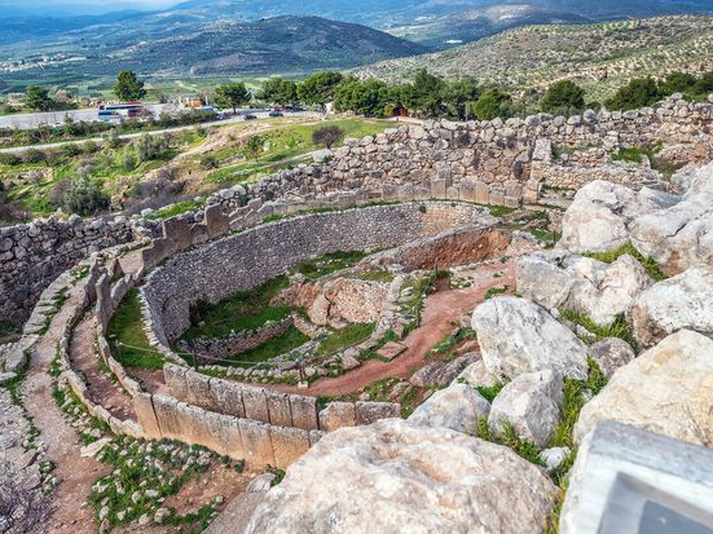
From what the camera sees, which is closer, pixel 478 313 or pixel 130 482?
pixel 478 313

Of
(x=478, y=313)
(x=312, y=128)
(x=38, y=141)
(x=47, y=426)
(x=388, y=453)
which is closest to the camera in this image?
(x=388, y=453)

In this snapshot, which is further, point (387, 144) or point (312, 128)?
point (312, 128)

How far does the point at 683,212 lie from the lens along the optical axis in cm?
747

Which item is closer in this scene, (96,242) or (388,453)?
(388,453)

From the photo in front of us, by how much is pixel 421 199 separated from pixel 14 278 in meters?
14.6

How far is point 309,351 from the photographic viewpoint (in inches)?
635

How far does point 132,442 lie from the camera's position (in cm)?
1170

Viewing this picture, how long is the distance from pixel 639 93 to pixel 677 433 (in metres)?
42.9

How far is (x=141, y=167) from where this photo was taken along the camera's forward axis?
56.8m

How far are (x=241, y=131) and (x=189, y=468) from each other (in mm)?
58953

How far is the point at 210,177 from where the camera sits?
44.8 meters

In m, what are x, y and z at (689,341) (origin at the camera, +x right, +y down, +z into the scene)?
(3.06, 0.69, 5.25)

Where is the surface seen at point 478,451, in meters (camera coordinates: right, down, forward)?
(1.01, 1.54, 4.79)

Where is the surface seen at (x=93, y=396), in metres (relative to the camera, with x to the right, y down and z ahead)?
(-5.92, 2.92, 13.17)

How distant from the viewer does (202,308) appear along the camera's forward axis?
749 inches

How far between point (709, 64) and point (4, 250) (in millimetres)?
64602

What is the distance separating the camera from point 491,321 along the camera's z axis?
678cm

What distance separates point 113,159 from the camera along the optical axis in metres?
60.6

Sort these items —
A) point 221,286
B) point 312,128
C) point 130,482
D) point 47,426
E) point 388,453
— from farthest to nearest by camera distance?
1. point 312,128
2. point 221,286
3. point 47,426
4. point 130,482
5. point 388,453

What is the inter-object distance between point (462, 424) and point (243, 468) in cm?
638

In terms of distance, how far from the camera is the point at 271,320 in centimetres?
1873

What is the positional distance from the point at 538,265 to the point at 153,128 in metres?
77.8
